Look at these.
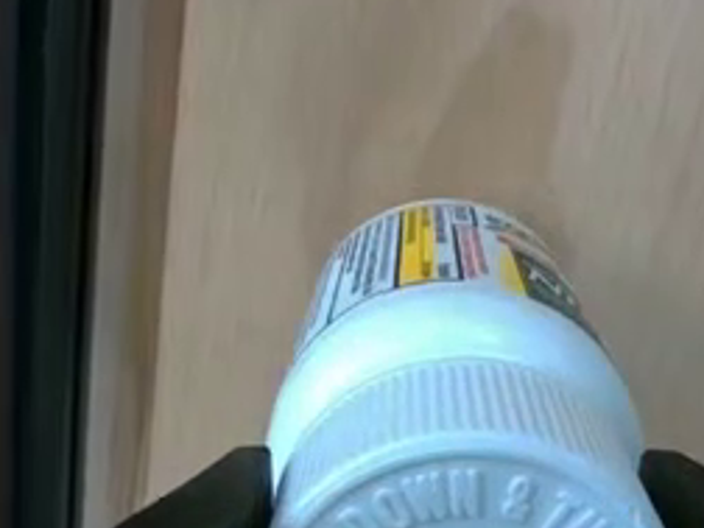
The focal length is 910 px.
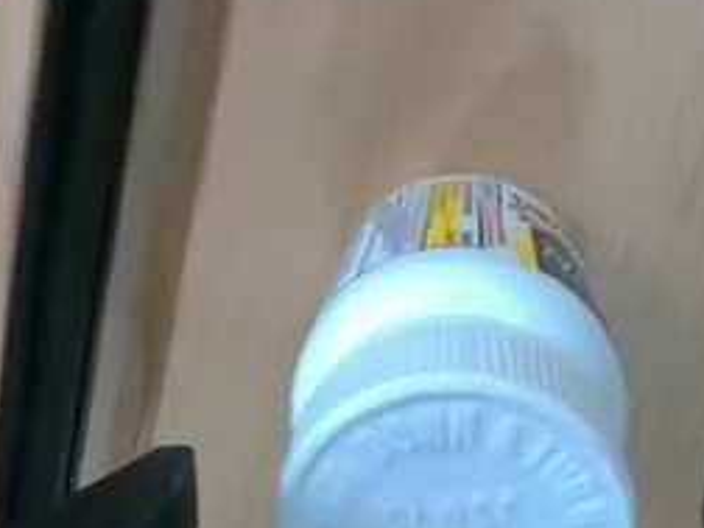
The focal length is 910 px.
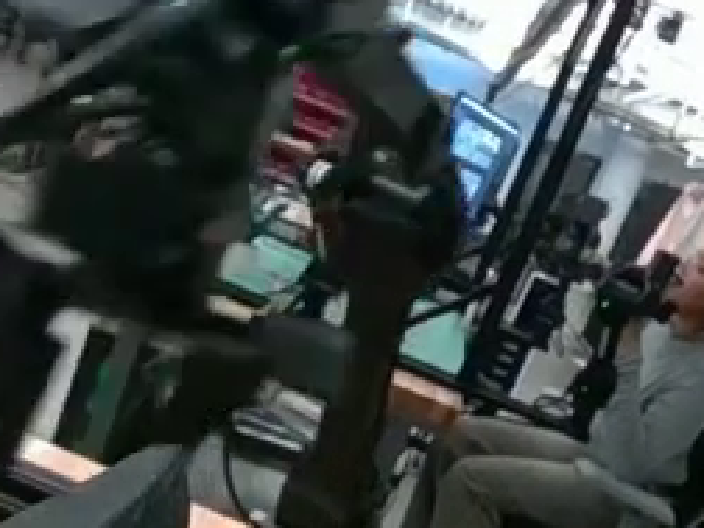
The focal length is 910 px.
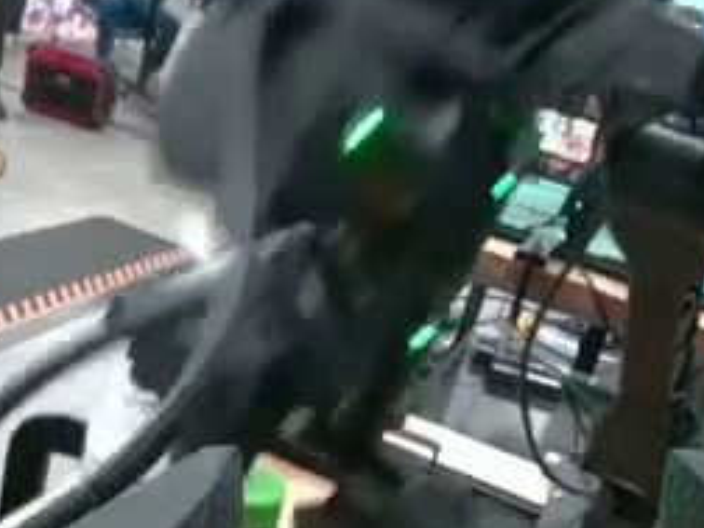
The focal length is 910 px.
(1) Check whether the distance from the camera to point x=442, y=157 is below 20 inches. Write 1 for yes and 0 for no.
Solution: 1
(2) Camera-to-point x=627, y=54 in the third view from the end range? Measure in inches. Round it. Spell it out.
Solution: seven inches
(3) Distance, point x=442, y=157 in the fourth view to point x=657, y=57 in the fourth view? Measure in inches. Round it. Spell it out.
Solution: four inches
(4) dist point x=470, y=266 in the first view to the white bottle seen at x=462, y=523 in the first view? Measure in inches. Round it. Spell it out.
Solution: two inches
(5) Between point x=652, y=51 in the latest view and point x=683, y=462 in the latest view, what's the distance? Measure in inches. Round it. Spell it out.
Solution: ten inches
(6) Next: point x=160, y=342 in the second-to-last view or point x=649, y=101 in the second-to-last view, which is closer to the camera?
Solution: point x=160, y=342 in the second-to-last view
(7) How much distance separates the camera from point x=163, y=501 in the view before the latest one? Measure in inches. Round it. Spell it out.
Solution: four inches
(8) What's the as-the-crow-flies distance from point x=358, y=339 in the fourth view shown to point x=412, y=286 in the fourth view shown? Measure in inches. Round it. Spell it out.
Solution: one inch
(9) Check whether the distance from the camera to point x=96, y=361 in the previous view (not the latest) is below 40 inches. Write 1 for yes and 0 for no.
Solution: 0
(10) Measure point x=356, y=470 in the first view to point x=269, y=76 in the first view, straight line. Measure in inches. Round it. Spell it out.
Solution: four inches
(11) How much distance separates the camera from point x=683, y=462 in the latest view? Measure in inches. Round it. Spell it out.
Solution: four inches
